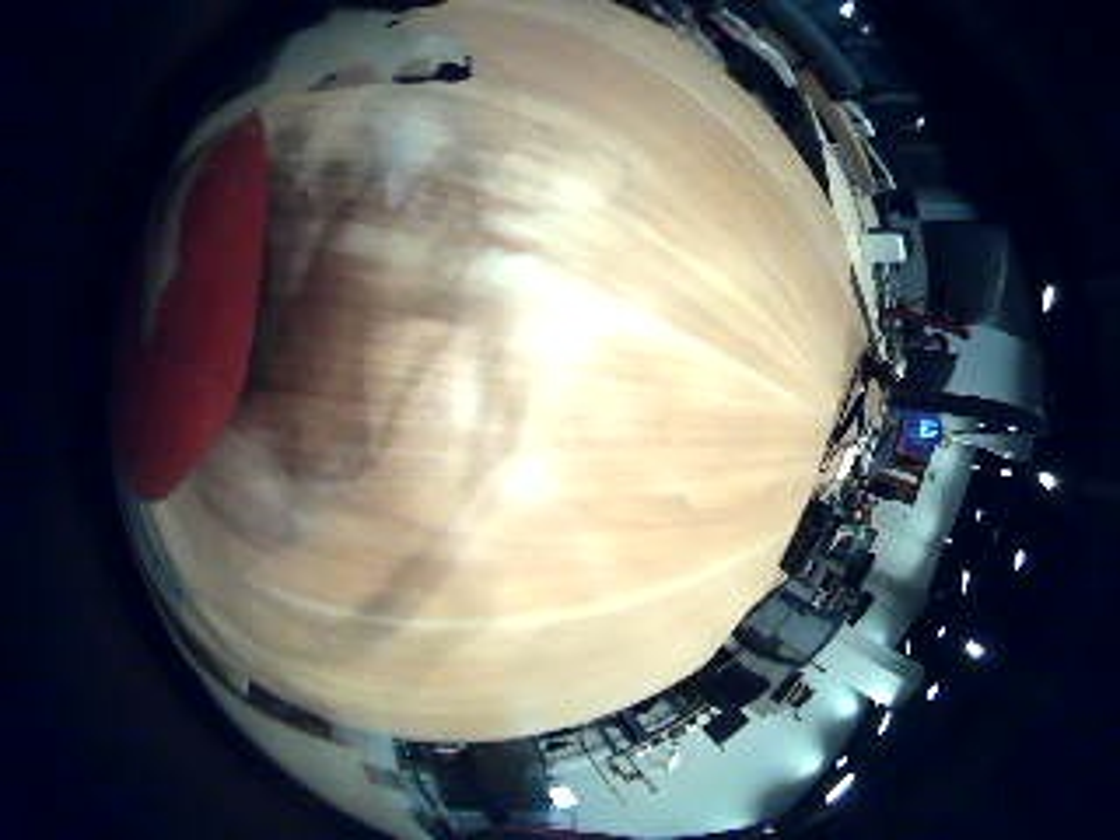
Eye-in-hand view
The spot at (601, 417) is 0.0 inches above the table.
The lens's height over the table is 3.6 inches.
